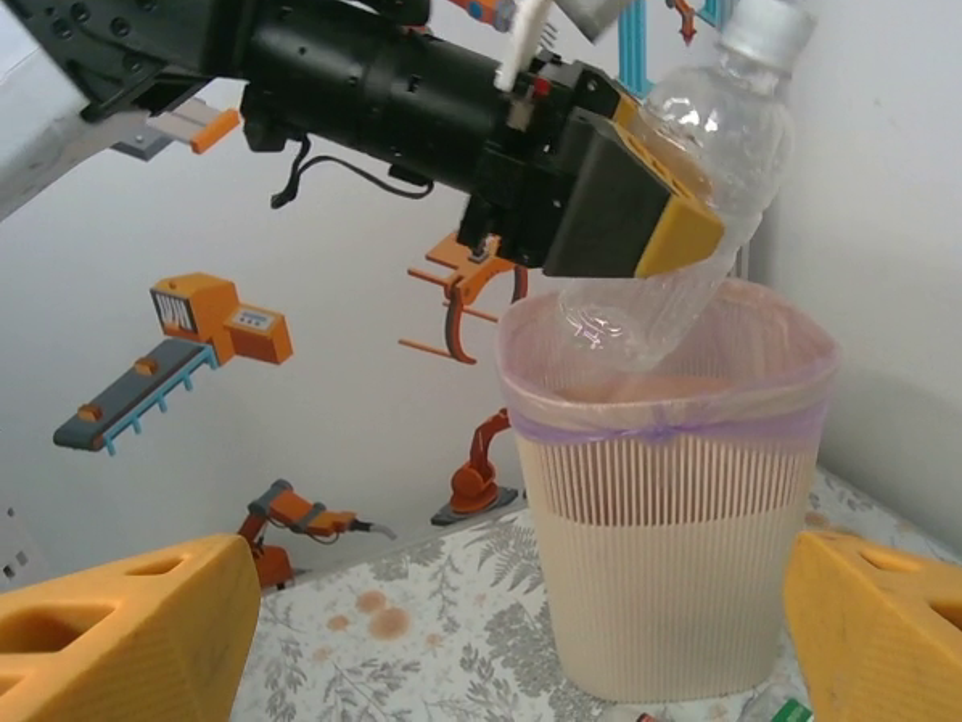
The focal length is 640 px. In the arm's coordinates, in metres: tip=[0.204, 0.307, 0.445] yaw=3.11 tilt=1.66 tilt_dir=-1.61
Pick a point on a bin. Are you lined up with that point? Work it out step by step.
Bin: pixel (676, 594)
Spot straight below the gripper: below the image
Gap right in the image ~ 0.096 m
Gap up in the image ~ 0.294 m
Image right, in the arm's axes = (cos(yaw), sin(yaw)) = (cos(3.11), sin(3.11)) = (-1.000, 0.032)
Image up, in the arm's axes = (-sin(yaw), cos(yaw)) = (-0.032, -1.000)
Move = gap right * image right + gap up * image up = 0.096 * (-1.000, 0.032) + 0.294 * (-0.032, -1.000) = (-0.105, -0.291) m
New position = tip + move = (0.204, 0.307) + (-0.105, -0.291) = (0.099, 0.016) m
Length of the move = sqrt((-0.105)**2 + (-0.291)**2) = 0.309 m
Lined up (within 0.02 m)? 0.309 >= 0.02, so no
